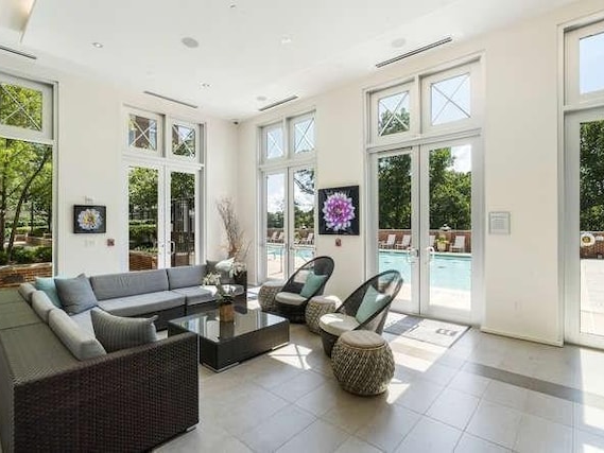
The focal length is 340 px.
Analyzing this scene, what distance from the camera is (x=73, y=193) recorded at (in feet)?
17.8

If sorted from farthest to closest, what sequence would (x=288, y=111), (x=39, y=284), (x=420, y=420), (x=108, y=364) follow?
(x=288, y=111) > (x=39, y=284) > (x=420, y=420) > (x=108, y=364)

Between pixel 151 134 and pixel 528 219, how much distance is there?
6521 millimetres

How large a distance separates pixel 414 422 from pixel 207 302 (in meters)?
3.44

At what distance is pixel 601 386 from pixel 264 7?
4.86 metres

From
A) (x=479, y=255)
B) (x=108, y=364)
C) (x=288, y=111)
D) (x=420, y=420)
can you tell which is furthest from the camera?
(x=288, y=111)

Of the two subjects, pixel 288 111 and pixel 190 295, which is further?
pixel 288 111

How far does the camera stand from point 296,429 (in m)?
2.42

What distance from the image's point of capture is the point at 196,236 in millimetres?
7436

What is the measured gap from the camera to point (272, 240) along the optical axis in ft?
24.7

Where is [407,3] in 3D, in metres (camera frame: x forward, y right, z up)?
(3.55, 1.09, 2.32)

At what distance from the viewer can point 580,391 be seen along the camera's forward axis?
118 inches

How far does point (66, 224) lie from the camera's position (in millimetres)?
5350

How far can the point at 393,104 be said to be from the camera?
225 inches

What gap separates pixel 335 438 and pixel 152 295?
3.46m

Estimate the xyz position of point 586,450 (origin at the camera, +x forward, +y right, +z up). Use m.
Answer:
(2.26, 1.85, -1.46)

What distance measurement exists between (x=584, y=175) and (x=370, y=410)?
376cm

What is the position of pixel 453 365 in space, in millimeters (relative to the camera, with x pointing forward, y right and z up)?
(3540, 1560, -1433)

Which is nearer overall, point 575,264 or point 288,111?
point 575,264

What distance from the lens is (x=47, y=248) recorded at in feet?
17.5

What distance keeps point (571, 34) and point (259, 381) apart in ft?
17.3

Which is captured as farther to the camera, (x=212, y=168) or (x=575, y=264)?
(x=212, y=168)

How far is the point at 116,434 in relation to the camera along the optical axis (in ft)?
6.47
